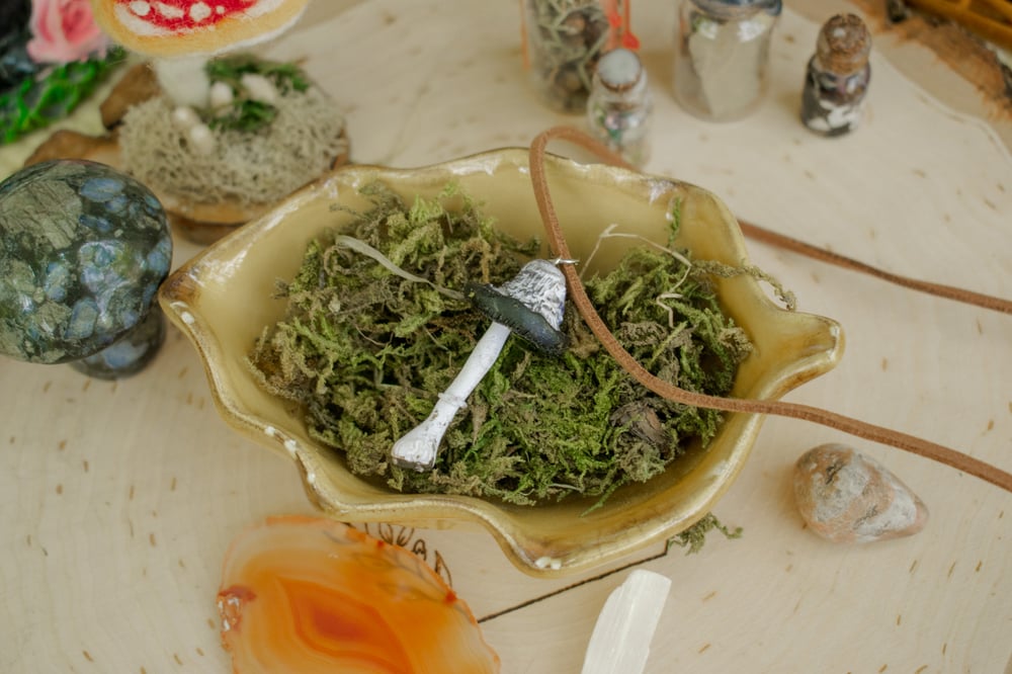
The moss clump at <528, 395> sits 33.2 cm from the camera.
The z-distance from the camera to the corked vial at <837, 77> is 38.6 cm.
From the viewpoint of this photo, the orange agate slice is 34.6 cm away.
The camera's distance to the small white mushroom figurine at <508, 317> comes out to 32.0 cm.
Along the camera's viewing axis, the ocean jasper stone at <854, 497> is 33.6 cm out.
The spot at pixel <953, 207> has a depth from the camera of 38.9 cm.
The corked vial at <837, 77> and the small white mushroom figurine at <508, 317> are 13.1 cm apart.
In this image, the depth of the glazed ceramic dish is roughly 35.3 cm.
